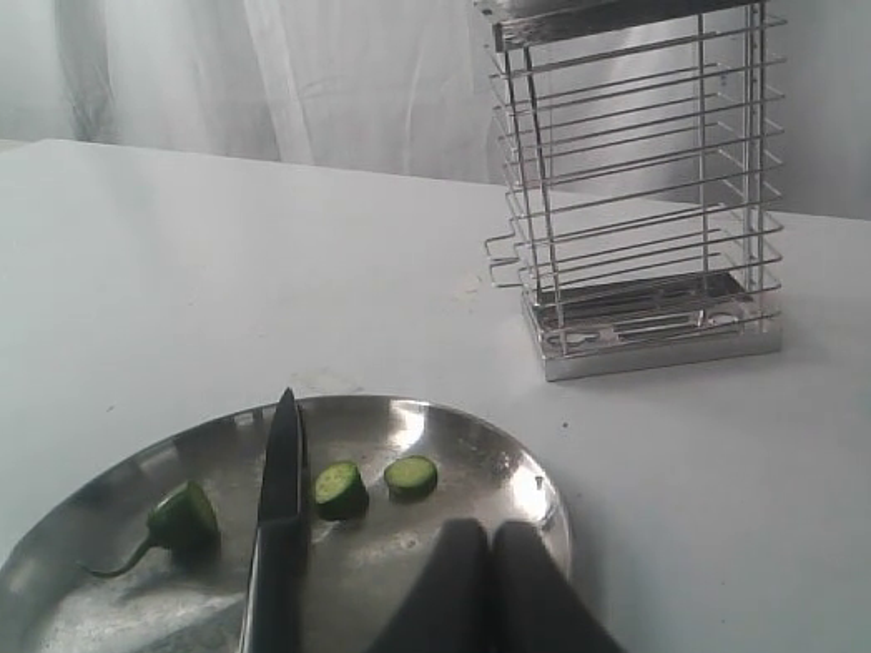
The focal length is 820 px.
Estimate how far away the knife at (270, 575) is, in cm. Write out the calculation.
Physical span ≈ 2.3 cm
Edge pixels: (249, 573), (303, 580)
Span in pixels = √((303 - 249)² + (580 - 573)²) = 54 px
Depth = focal length × physical span / span in pixels = 820 × 2.3 / 54 = 34.9 cm
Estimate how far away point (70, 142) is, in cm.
115.9
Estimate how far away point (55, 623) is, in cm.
36.1
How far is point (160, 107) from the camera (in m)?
1.097
